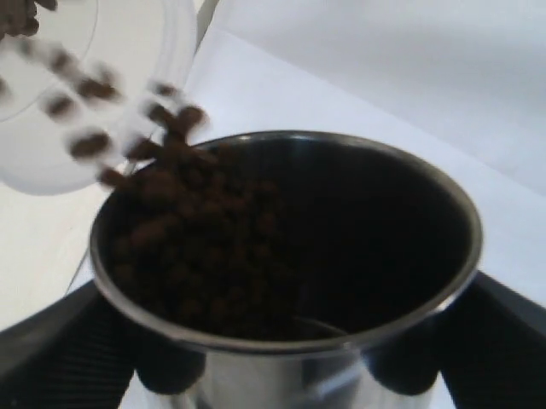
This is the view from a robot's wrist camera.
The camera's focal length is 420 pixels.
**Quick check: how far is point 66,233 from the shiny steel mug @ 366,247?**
336 millimeters

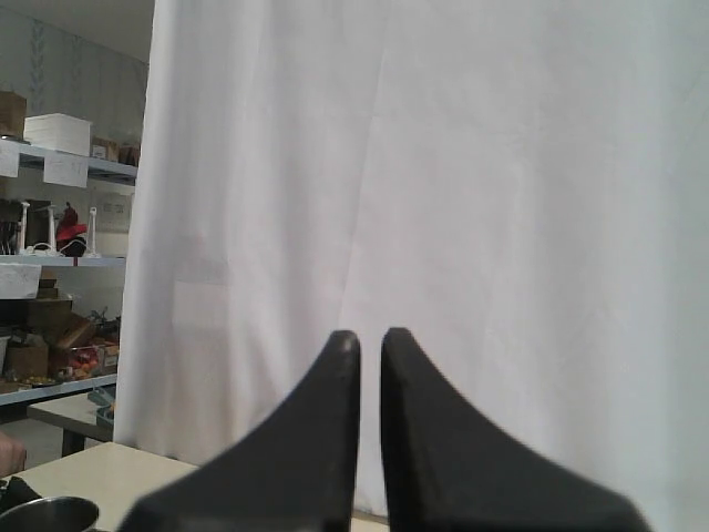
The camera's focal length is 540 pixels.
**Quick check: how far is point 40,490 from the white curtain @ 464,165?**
750 millimeters

